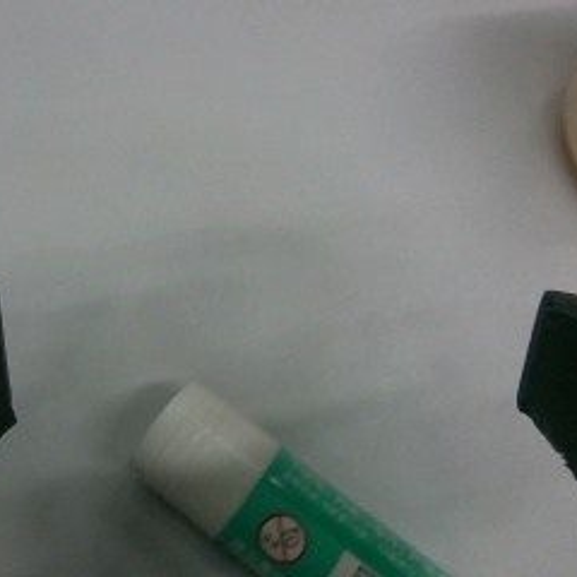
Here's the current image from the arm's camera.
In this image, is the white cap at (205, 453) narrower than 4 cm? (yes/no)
Yes.
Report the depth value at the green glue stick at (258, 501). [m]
0.114 m.
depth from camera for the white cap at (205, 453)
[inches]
4.7 in.
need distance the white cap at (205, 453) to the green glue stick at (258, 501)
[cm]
1.5 cm.
